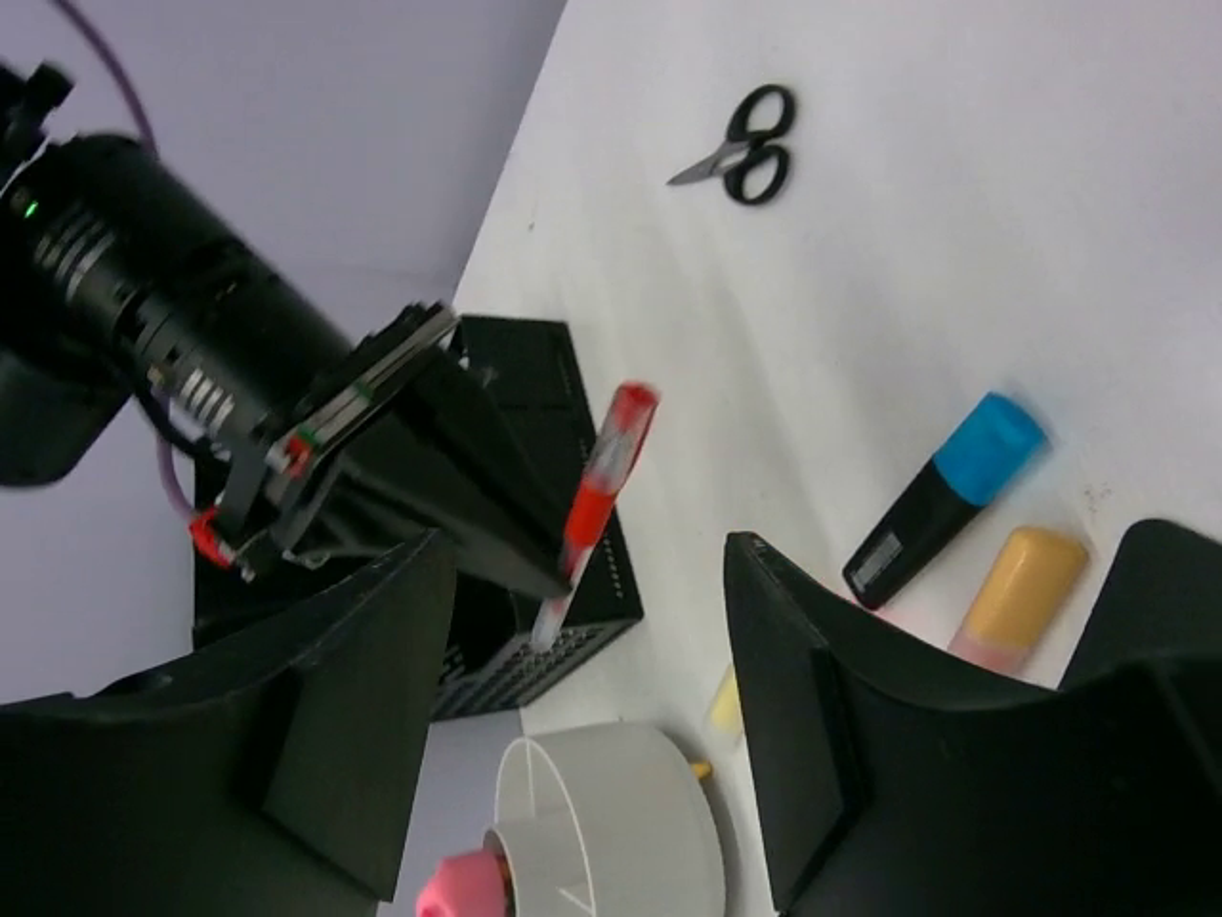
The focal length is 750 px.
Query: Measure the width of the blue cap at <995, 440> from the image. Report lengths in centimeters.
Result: 2.4 centimeters
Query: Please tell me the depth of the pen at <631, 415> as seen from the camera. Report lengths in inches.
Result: 6.8 inches
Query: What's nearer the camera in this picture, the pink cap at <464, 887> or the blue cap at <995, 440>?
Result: the blue cap
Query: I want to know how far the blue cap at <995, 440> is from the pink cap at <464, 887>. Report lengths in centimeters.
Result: 33.3 centimeters
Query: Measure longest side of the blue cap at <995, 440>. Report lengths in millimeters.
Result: 36 millimeters
